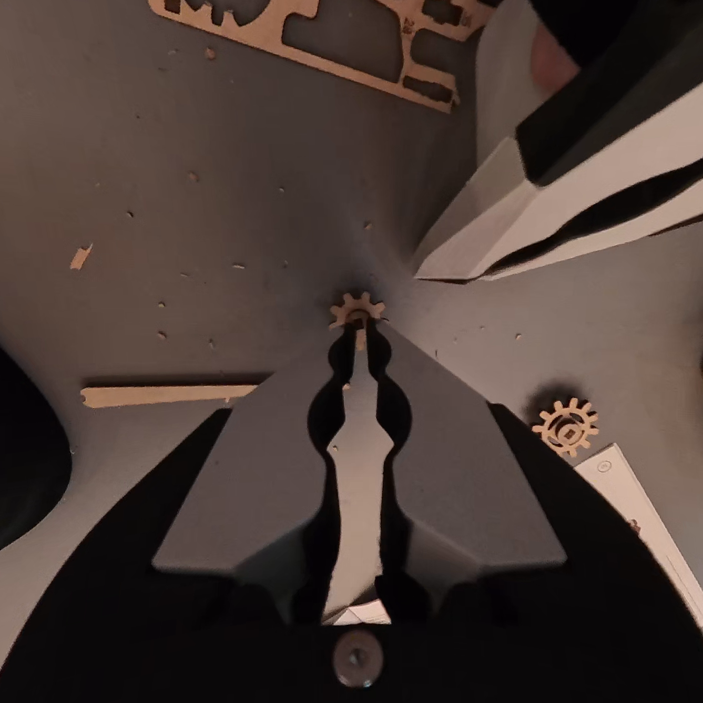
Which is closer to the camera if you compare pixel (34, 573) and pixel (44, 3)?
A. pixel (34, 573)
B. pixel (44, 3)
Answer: B
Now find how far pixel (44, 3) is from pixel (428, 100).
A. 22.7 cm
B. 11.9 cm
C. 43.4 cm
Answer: B
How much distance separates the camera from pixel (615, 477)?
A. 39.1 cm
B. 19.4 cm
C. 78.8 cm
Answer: B
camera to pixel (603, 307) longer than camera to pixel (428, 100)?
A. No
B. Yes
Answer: B
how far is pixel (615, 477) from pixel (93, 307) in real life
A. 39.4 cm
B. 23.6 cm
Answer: B
